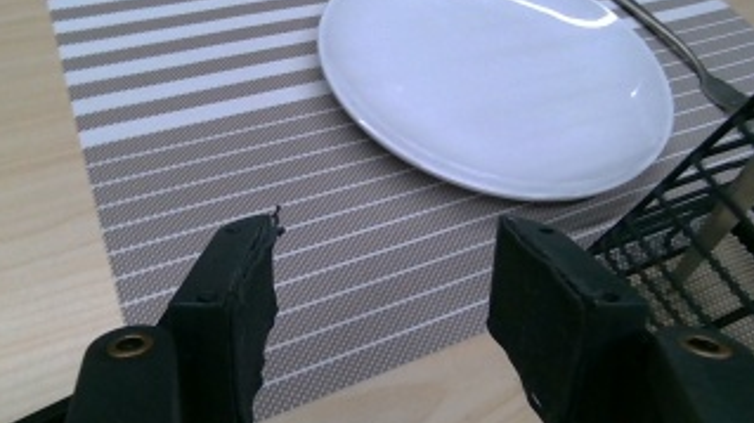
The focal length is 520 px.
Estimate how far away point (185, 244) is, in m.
0.226
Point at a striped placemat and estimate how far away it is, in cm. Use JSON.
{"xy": [197, 126], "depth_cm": 26.2}
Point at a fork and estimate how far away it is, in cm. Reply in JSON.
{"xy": [658, 24], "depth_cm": 34.3}
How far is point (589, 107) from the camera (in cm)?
29.3
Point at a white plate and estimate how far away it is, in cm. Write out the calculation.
Pixel: (490, 74)
Endpoints: (322, 14), (668, 140)
Span in pixels = sqrt((668 - 322)^2 + (140 - 14)^2) = 368 px
Actual span: about 19.9 cm
Depth = focal length * actual span / span in pixels = 520 * 19.9 / 368 = 28.1 cm
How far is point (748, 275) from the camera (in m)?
0.244
